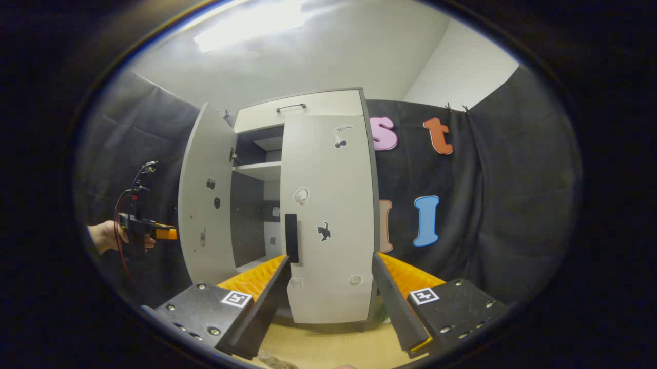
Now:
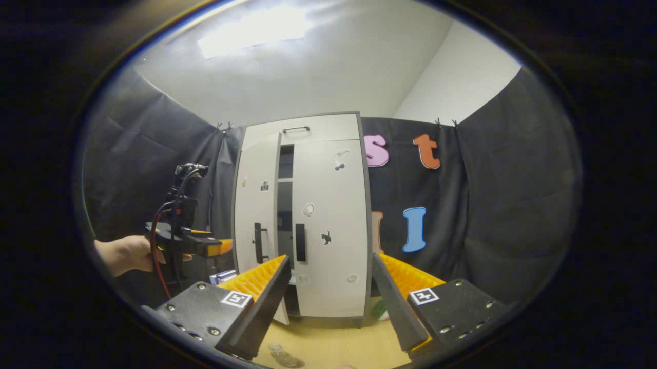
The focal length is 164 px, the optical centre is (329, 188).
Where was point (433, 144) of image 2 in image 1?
[444, 129]
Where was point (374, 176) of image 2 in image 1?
[382, 160]
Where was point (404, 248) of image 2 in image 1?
[415, 242]
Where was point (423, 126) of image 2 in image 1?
[433, 110]
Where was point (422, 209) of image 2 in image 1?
[434, 198]
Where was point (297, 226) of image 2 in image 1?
[288, 217]
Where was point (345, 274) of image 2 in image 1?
[347, 275]
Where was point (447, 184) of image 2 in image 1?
[460, 172]
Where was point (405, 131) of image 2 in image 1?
[414, 114]
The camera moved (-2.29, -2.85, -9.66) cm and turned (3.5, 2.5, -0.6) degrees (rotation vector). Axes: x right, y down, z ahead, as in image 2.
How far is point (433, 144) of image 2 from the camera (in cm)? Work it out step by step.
Same point in image 1: (444, 129)
Lens distortion: too large to triangulate
Depth ≈ 96.0 cm
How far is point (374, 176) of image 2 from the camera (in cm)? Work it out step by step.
Same point in image 1: (382, 160)
Lens distortion: small
With the camera's turn undone = (382, 160) rotated by (-3.5, -2.5, 0.6) degrees = (374, 171)
Disparity in y = 171 − 176 = -5 px, too small to triangulate
Depth ≈ 93.8 cm
